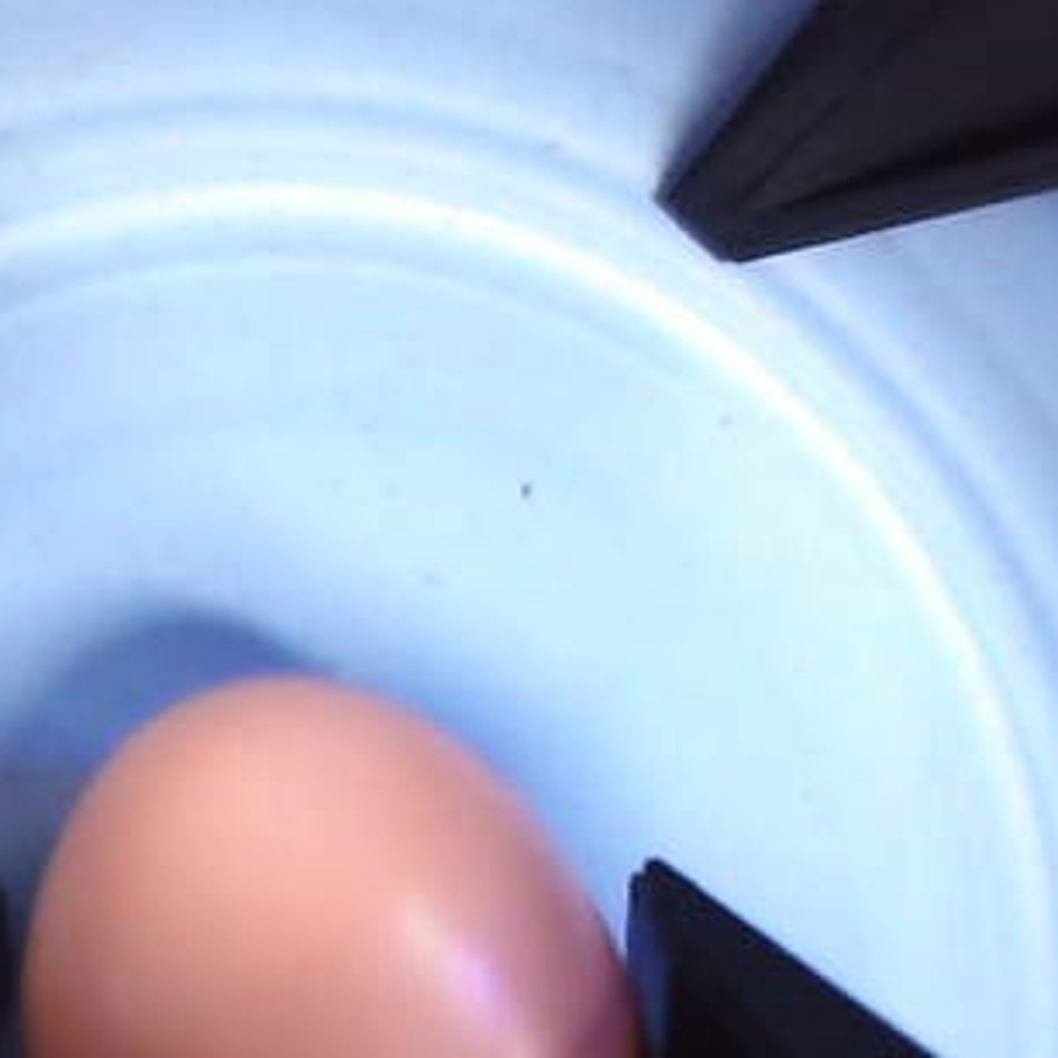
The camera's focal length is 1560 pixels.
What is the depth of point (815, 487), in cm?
16.1
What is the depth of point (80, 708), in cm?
14.6
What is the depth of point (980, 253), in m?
0.147
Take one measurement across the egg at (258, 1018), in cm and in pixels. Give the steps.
Real span ≈ 4.3 cm
Opposite edges: (22, 1018), (632, 1018)
Span in the image = 632 − 22 = 610 px
